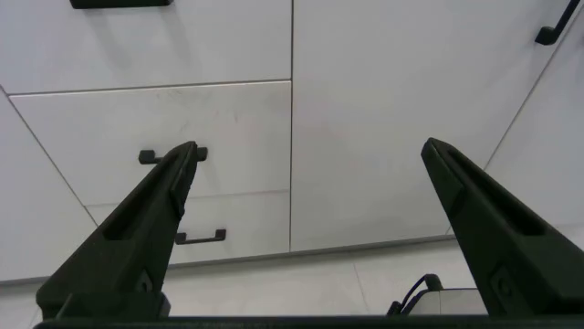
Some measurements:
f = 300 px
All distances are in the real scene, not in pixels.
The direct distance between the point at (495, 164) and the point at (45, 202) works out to 84 cm.
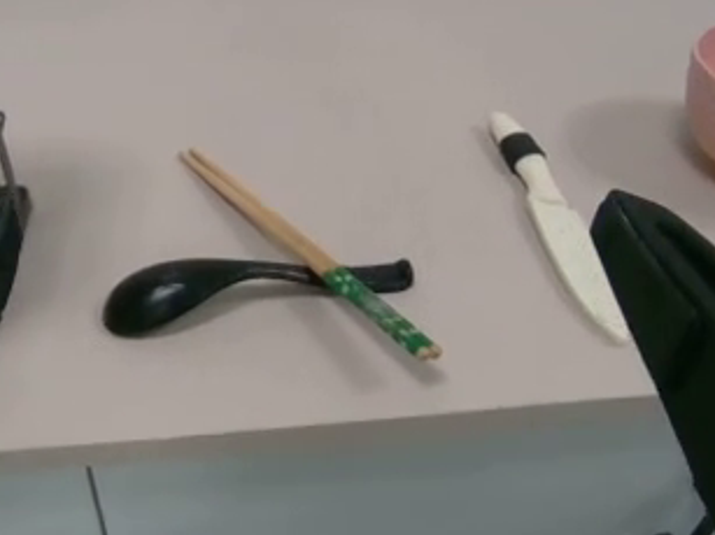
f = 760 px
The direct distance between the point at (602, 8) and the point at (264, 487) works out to 56 cm.
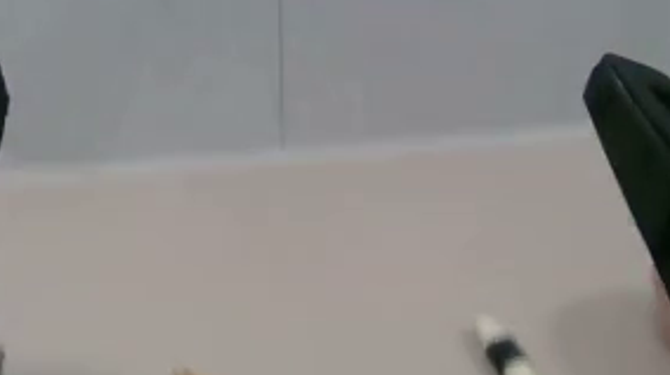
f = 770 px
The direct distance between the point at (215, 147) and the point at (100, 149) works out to 13 cm.
